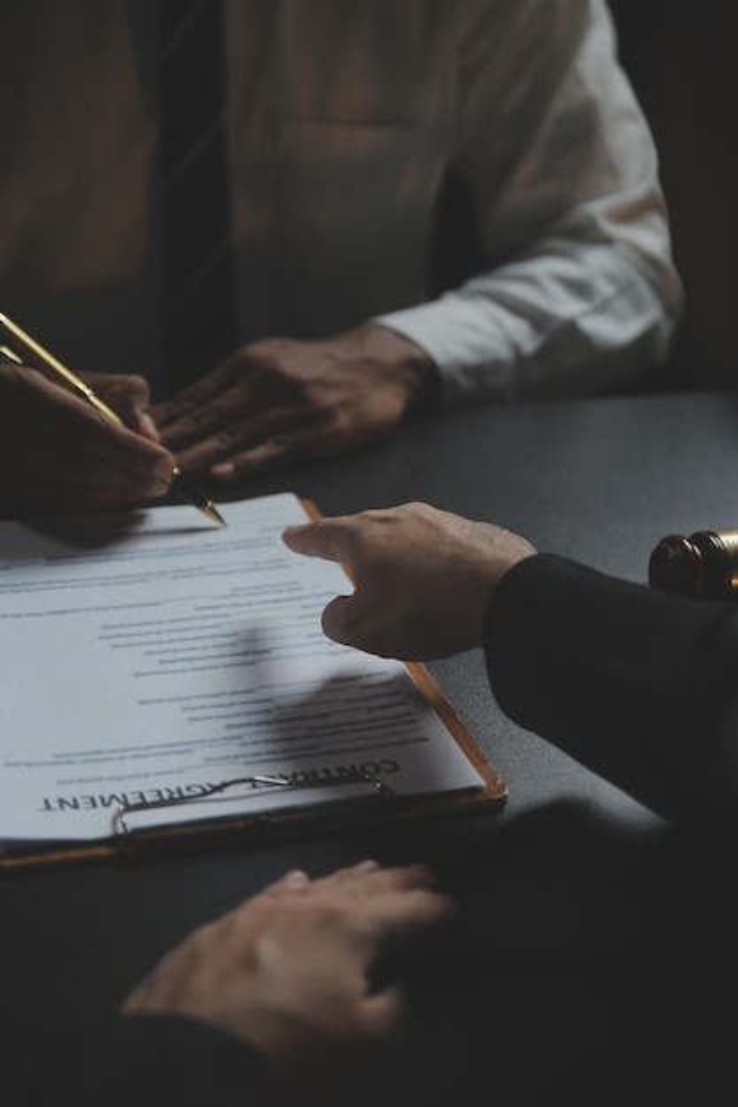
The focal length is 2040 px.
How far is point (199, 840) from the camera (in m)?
0.841
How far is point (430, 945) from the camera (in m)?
0.776
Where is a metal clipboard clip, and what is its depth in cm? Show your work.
Location: (241, 805)
Edge pixels: (114, 823), (386, 784)
Size in the image = √((386 - 114)² + (823 - 784)²) = 275 px
Actual size ≈ 11.5 cm
Distance = focal length × actual size / size in the image = 2040 × 11.5 / 275 = 85.3 cm
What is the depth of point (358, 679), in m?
0.960
